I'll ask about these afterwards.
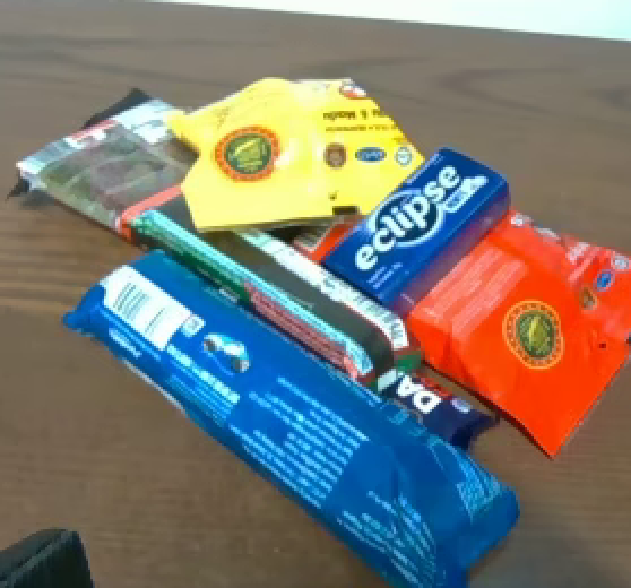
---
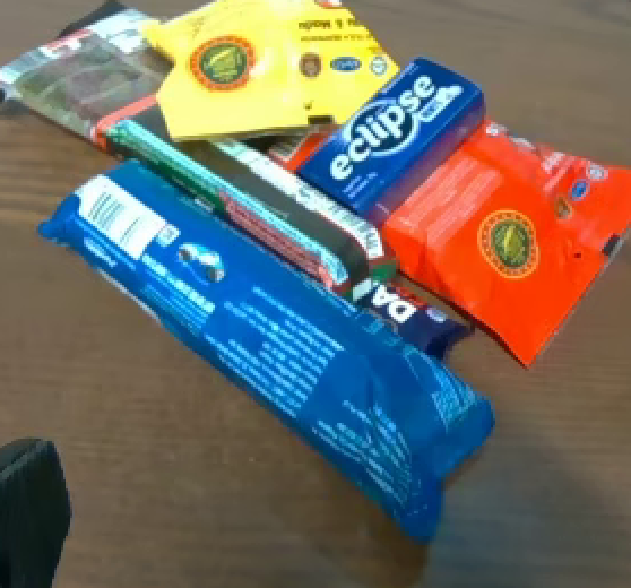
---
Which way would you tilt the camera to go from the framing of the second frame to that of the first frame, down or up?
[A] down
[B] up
B
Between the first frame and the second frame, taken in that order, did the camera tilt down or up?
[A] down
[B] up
A
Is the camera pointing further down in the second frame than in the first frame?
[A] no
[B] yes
B
